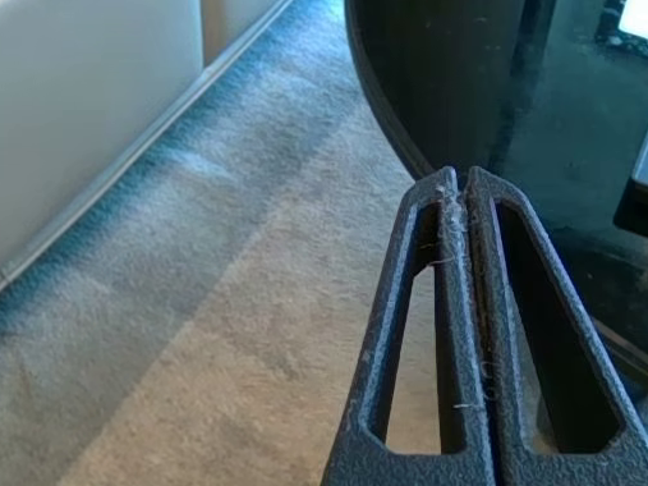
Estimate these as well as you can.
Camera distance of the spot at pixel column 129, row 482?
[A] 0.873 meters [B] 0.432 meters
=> A
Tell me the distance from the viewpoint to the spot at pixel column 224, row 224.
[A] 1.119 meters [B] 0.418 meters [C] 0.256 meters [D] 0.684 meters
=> A
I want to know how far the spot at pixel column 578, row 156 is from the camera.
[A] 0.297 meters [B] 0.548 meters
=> B
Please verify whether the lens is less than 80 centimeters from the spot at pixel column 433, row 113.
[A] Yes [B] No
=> A
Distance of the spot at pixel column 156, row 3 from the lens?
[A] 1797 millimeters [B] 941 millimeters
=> B
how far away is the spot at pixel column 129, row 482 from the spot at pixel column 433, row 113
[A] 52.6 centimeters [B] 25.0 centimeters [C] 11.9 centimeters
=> A
